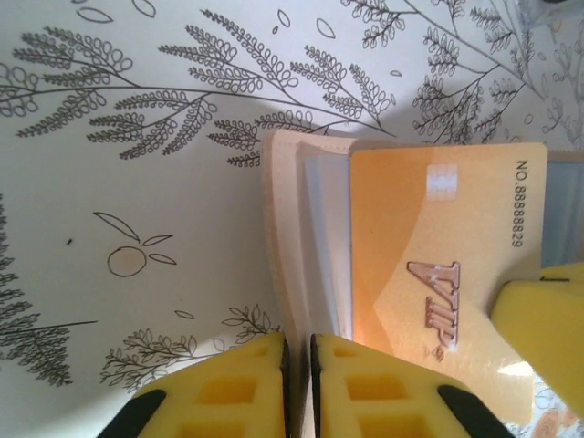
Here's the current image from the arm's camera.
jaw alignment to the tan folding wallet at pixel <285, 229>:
left by 0.005 metres and up by 0.027 metres
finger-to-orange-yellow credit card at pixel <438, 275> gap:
0.046 metres
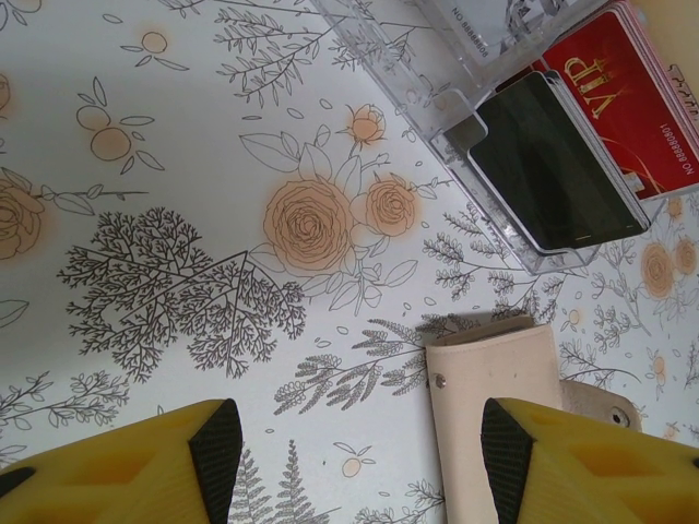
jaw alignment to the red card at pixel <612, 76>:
right by 0.104 metres and up by 0.065 metres
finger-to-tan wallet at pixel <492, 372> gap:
0.120 metres
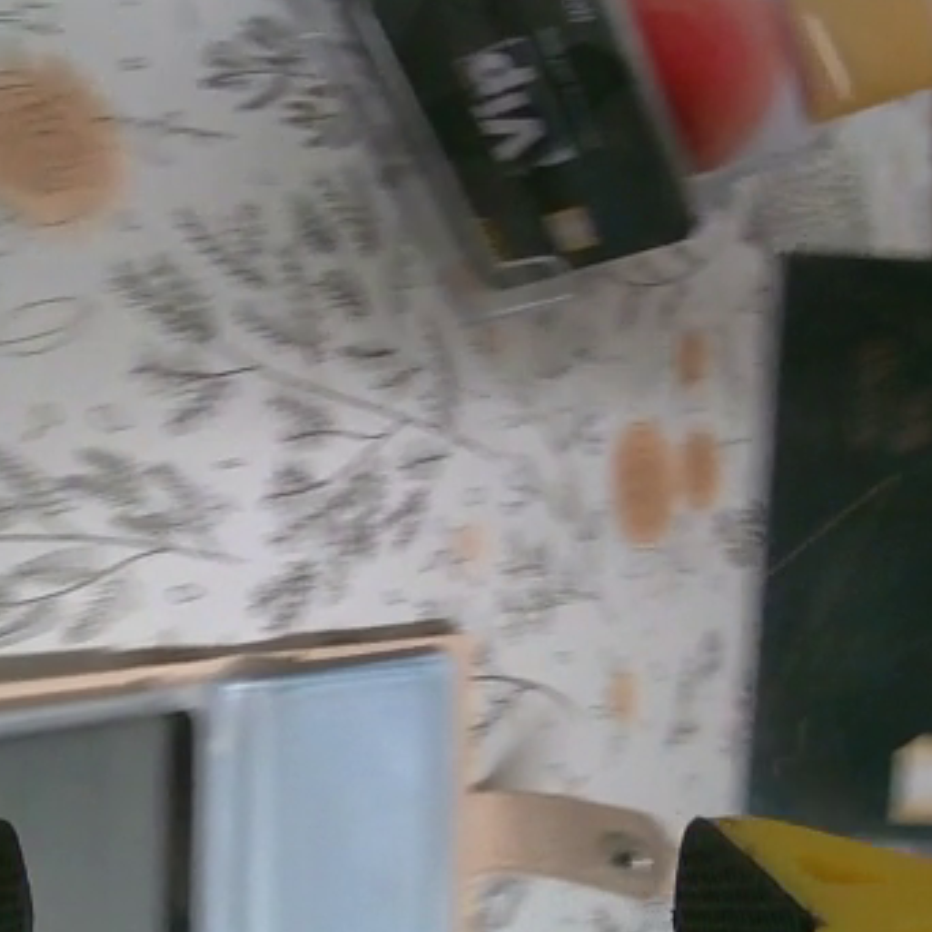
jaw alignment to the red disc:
right by 0.073 metres and up by 0.063 metres
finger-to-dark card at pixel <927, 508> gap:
0.103 metres
